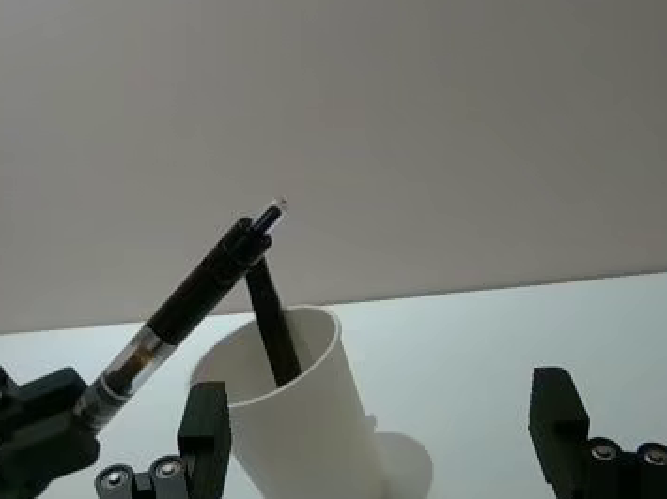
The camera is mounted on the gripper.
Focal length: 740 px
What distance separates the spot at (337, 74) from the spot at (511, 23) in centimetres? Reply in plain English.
Roughly 14.3 centimeters.
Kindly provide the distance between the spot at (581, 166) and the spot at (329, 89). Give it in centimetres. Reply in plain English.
They're about 19.8 centimeters apart.
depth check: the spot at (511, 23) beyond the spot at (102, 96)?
No
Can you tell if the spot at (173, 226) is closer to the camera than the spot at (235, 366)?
No
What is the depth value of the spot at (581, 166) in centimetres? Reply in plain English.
Looks like 51.3 centimeters.
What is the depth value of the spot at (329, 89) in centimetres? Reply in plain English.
56.9 centimeters or so.
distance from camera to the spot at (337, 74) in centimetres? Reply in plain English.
56.0 centimeters, roughly.
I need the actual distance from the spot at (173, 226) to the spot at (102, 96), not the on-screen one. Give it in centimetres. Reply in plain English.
I'd say 14.1 centimeters.
